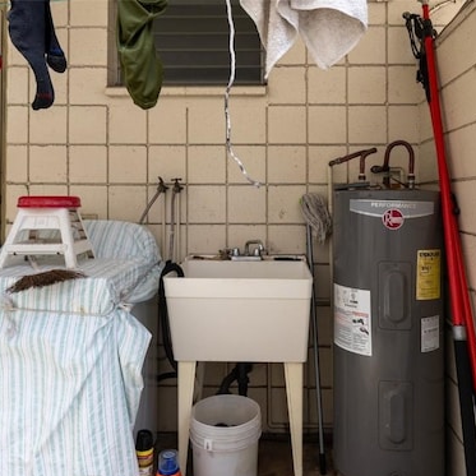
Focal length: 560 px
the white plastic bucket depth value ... 2.1 m
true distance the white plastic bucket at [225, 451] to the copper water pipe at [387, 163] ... 1.4 m
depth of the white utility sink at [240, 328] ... 2.1 m
